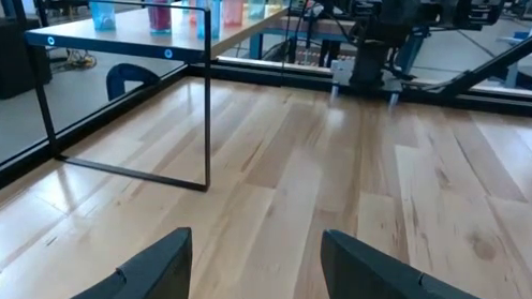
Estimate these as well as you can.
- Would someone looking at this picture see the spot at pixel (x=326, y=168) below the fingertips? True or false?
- False.
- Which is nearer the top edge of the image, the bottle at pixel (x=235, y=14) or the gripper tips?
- The bottle at pixel (x=235, y=14) is closer to the top edge than the gripper tips.
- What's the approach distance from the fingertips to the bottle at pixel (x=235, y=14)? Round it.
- 37 cm or so.
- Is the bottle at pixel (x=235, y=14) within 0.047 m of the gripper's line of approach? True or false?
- false
